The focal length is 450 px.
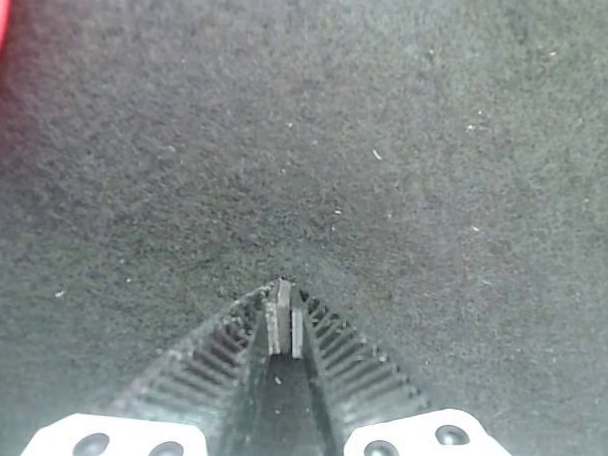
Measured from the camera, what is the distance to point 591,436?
130 millimetres

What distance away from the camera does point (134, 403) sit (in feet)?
0.309

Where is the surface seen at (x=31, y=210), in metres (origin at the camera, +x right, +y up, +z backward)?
(-0.079, 0.005, -0.133)

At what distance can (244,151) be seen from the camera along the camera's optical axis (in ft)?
0.447

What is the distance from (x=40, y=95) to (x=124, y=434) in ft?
0.321

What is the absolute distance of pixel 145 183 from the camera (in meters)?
0.136

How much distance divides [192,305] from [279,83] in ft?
0.236

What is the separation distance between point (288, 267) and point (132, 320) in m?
0.050

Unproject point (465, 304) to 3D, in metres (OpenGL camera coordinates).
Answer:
(0.044, -0.021, -0.127)

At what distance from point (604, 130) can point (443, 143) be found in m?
0.040

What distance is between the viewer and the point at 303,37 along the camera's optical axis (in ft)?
0.429

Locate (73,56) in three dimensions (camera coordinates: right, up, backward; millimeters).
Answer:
(-65, 49, -129)

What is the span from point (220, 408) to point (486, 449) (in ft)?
0.170

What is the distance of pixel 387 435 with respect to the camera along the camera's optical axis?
0.086 meters

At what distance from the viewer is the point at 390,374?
0.105 metres

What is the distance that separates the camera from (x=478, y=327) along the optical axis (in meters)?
0.128

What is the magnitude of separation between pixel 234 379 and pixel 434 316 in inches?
2.31

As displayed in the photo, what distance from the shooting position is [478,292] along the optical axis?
0.415 ft
